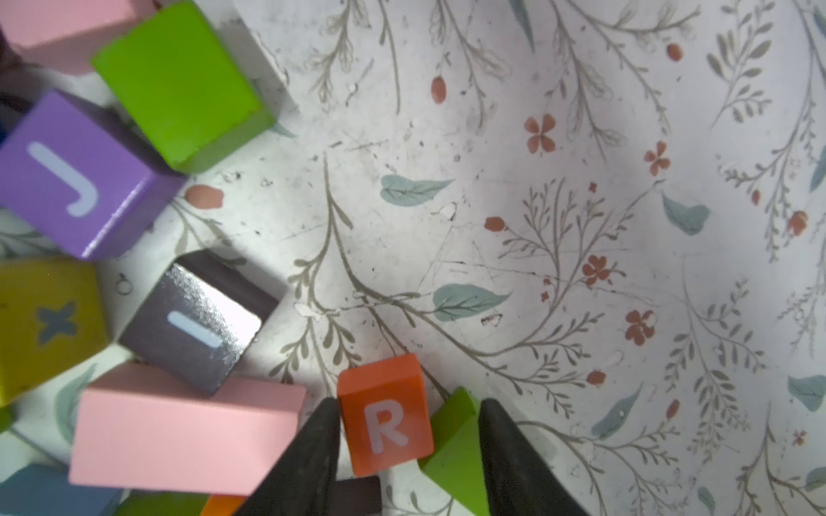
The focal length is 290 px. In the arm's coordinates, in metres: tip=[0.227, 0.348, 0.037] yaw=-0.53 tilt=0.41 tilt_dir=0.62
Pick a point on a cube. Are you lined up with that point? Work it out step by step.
Cube: at (196, 323)
Spot straight below the gripper: (409, 414)
Offset right in the picture ~ -0.064 m
Offset up in the picture ~ 0.032 m
Picture right, in the arm's axes = (cos(yaw), sin(yaw)) = (cos(-0.53), sin(-0.53)) = (0.863, -0.506)
Picture up, in the arm's axes = (-sin(yaw), cos(yaw)) = (0.506, 0.863)
Move = offset right * picture right + offset up * picture up = -0.064 * (0.863, -0.506) + 0.032 * (0.506, 0.863) = (-0.039, 0.060) m
New position = tip + move = (0.227, 0.348) + (-0.039, 0.060) = (0.188, 0.408) m
Distance to move = sqrt((-0.039)**2 + 0.060**2) = 0.072 m
Lined up (within 0.02 m)? 0.072 >= 0.02, so no
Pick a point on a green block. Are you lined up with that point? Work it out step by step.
Green block: at (170, 72)
Spot straight below the gripper: (409, 414)
Offset right in the picture ~ -0.064 m
Offset up in the picture ~ 0.096 m
Picture right, in the arm's axes = (cos(yaw), sin(yaw)) = (cos(-0.53), sin(-0.53)) = (0.863, -0.506)
Picture up, in the arm's axes = (-sin(yaw), cos(yaw)) = (0.506, 0.863)
Move = offset right * picture right + offset up * picture up = -0.064 * (0.863, -0.506) + 0.096 * (0.506, 0.863) = (-0.007, 0.115) m
New position = tip + move = (0.227, 0.348) + (-0.007, 0.115) = (0.220, 0.463) m
Distance to move = sqrt((-0.007)**2 + 0.115**2) = 0.115 m
Lined up (within 0.02 m)? 0.115 >= 0.02, so no
